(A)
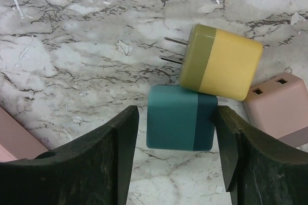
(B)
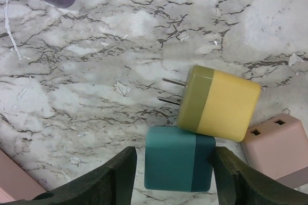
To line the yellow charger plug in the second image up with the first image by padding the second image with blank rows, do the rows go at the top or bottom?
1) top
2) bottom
2) bottom
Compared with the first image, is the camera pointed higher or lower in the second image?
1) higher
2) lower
1) higher
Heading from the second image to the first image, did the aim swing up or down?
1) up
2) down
2) down
